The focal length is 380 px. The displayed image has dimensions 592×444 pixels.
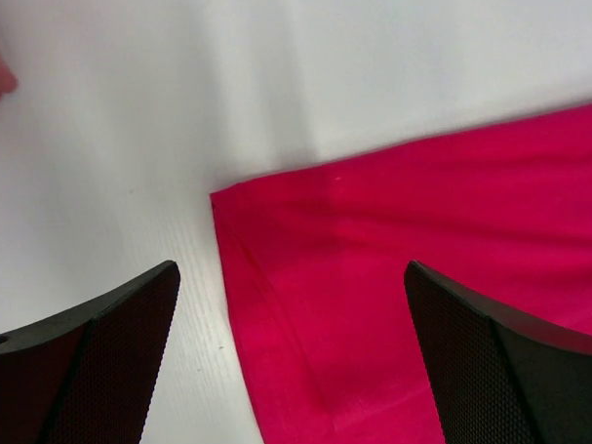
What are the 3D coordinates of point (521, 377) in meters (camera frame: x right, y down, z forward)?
(0.045, 0.031, 0.075)

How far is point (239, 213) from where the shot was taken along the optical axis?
0.227m

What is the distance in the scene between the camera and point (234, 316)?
0.238 metres

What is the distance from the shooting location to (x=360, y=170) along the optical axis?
0.759 ft

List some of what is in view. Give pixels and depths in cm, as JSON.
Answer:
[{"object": "shirt", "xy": [424, 245], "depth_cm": 24.4}]

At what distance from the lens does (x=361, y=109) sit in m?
0.227

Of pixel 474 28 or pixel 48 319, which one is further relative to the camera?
pixel 474 28

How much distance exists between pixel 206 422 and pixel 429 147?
0.744 ft

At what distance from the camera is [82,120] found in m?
0.210

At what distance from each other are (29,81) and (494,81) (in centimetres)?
26.7

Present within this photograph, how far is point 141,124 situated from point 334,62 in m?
0.114

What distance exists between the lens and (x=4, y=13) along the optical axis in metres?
0.197

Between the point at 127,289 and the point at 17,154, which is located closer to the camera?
the point at 127,289

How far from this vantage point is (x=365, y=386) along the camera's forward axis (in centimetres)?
25.6

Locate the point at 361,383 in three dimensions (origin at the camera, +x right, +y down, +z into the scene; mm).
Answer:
(44, 109, 255)

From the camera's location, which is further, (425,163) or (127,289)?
(425,163)

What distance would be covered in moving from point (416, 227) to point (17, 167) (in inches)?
9.21

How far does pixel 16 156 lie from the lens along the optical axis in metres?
0.209
